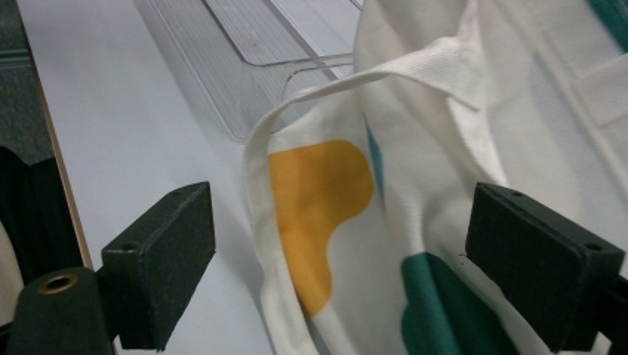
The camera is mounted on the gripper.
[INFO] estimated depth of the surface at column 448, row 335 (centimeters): 14.2
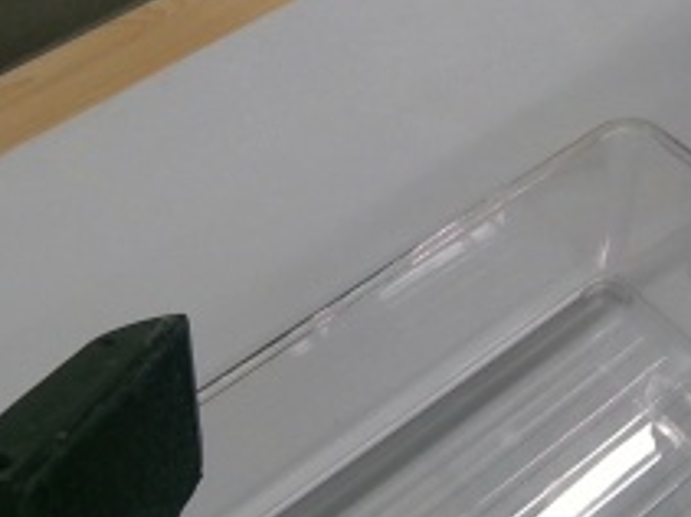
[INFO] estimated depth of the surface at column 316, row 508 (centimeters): 22.2
